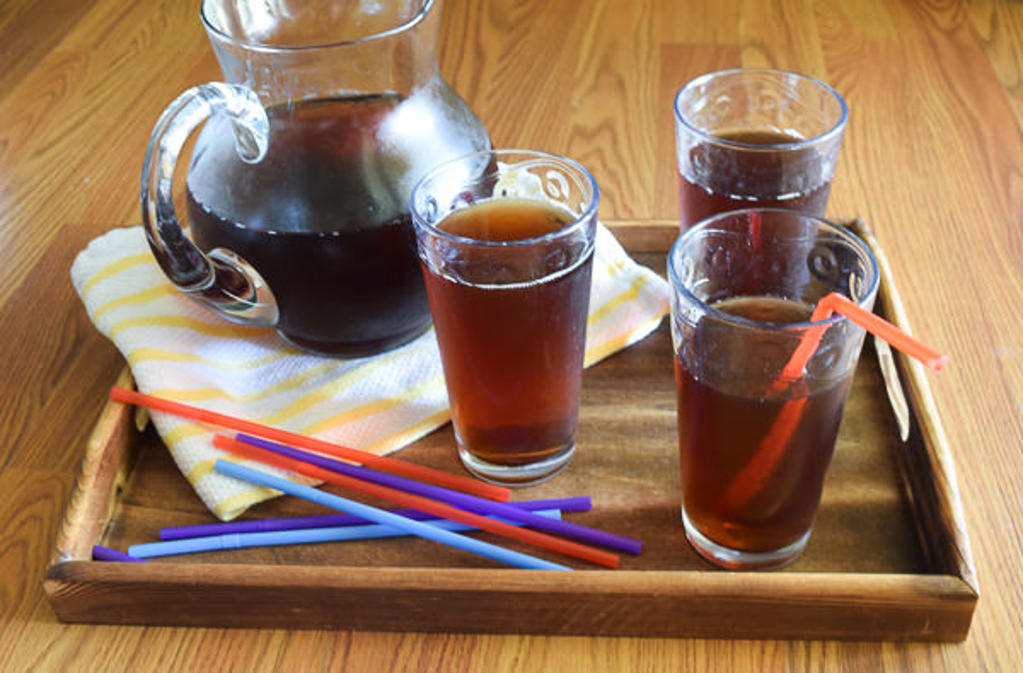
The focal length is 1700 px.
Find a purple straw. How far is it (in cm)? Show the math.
Location: (345, 520)
Edges: (161, 534), (590, 503)
Span in pixels = sqrt((590 - 161)^2 + (534 - 503)^2) = 430 px
Physical span ≈ 19.6 cm
Distance = focal length * physical span / span in pixels = 1700 * 19.6 / 430 = 77.5 cm
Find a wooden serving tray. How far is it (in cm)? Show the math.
Location: (631, 494)
Edges: (52, 563), (959, 515)
Span in pixels = sqrt((959 - 52)^2 + (563 - 515)^2) = 908 px
Physical span ≈ 39.6 cm
Distance = focal length * physical span / span in pixels = 1700 * 39.6 / 908 = 74.1 cm
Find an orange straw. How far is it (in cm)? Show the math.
Location: (421, 503)
Edges: (213, 442), (616, 564)
Span in pixels = sqrt((616 - 213)^2 + (564 - 442)^2) = 421 px
Physical span ≈ 18.7 cm
Distance = focal length * physical span / span in pixels = 1700 * 18.7 / 421 = 75.5 cm
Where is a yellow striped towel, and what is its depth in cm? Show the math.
Location: (292, 373)
Edges: (128, 363), (665, 312)
Span in pixels = sqrt((665 - 128)^2 + (363 - 312)^2) = 539 px
Physical span ≈ 27.2 cm
Distance = focal length * physical span / span in pixels = 1700 * 27.2 / 539 = 85.8 cm
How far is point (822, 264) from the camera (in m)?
0.744
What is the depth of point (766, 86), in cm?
87.9
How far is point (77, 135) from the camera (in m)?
1.120
